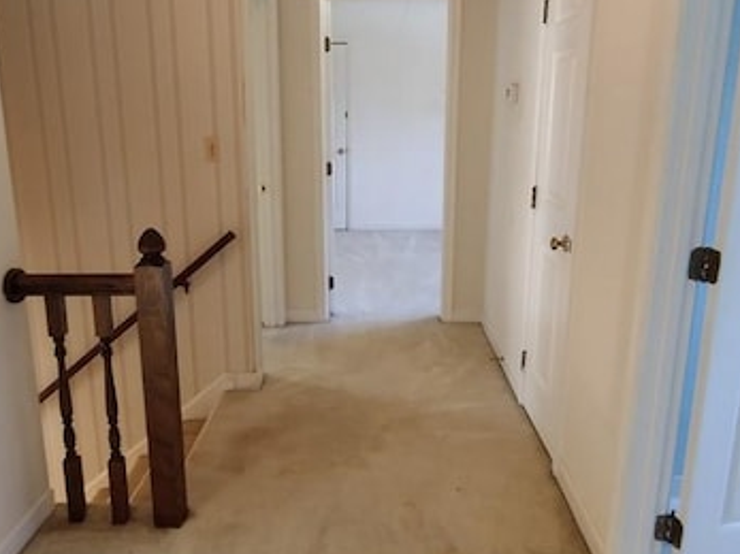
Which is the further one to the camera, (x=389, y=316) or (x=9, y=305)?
(x=389, y=316)

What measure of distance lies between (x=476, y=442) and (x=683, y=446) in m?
0.95

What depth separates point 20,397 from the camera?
6.09 feet

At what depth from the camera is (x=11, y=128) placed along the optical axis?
8.90 ft

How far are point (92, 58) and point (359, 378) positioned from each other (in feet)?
6.36

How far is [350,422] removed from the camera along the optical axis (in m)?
2.70

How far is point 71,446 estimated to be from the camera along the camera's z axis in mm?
1990

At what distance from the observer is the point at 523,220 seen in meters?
2.86

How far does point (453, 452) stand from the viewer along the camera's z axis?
2.48m

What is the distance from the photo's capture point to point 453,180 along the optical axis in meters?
3.68

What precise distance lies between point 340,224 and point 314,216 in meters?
2.91

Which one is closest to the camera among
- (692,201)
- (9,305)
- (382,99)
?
(692,201)

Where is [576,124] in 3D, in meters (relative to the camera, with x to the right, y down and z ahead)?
(0.70, -0.52, 2.07)

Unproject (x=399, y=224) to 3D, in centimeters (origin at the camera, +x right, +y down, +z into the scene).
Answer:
(33, -59, 679)

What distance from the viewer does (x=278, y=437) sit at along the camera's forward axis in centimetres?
258

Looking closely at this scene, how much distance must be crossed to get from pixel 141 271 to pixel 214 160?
1.14 metres

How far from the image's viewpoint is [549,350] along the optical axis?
2449mm

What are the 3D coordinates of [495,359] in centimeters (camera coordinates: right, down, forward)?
(69, 44, 337)

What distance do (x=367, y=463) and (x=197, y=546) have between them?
0.72 m

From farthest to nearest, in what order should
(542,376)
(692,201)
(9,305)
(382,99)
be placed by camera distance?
(382,99) > (542,376) > (9,305) > (692,201)

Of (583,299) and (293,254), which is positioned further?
(293,254)

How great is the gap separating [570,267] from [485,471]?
2.75 feet

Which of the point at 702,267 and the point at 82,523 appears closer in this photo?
the point at 702,267
